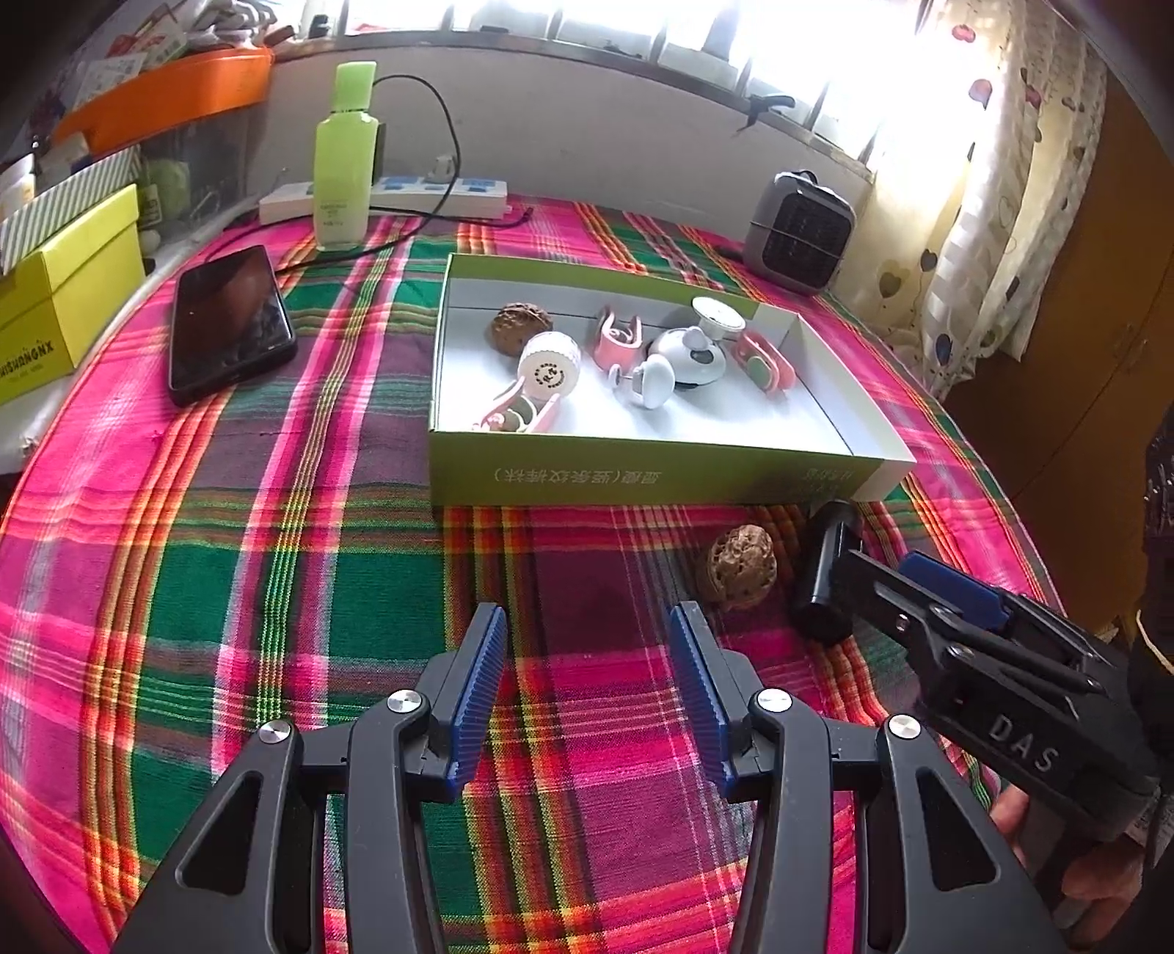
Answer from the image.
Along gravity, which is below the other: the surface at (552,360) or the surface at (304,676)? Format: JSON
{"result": "surface at (304,676)"}
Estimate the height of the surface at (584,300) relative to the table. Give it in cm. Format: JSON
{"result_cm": 1.5}
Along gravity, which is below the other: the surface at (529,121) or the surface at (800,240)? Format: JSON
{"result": "surface at (800,240)"}
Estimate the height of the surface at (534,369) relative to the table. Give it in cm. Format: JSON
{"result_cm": 1.9}
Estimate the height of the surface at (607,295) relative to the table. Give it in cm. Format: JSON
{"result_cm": 2.0}
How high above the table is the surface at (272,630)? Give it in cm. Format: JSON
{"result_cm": 0.0}
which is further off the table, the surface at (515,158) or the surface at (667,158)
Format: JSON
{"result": "surface at (667,158)"}
